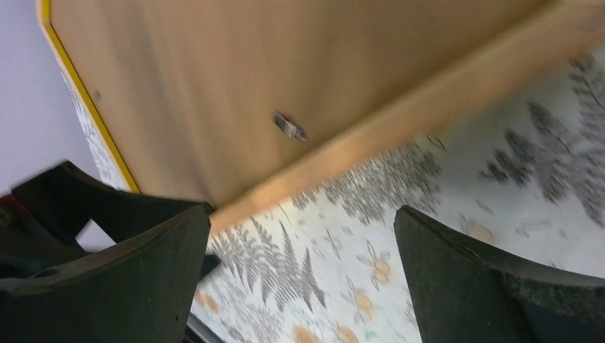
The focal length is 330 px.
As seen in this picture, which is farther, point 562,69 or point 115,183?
point 115,183

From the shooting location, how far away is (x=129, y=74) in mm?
327

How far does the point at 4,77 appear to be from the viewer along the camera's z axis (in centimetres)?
48.0

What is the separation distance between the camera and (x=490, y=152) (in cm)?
12.5

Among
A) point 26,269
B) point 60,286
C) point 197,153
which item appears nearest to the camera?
point 60,286

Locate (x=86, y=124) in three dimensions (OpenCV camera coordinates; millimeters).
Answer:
(-331, -71, 497)

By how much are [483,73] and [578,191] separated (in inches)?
2.04

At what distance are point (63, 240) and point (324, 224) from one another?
0.168 m

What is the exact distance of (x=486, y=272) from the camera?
7.5 cm

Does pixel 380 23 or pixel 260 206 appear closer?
pixel 380 23

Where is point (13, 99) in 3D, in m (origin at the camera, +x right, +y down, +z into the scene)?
(-0.438, -0.108, 0.491)

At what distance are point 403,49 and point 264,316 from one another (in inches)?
10.66

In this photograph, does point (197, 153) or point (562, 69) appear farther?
point (197, 153)

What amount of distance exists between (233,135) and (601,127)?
19.9cm

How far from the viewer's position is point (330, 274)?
0.219 m

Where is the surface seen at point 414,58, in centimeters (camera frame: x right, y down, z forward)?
(4.5, -4.5, 13.2)

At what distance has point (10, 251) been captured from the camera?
14.6 cm

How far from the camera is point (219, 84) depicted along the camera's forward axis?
0.749ft

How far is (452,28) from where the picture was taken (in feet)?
0.390

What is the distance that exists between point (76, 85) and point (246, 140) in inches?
13.01

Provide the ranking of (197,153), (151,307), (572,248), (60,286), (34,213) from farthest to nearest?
(197,153) > (34,213) > (572,248) > (151,307) > (60,286)

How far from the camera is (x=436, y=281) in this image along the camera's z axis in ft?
0.338

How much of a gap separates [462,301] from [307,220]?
0.443 feet
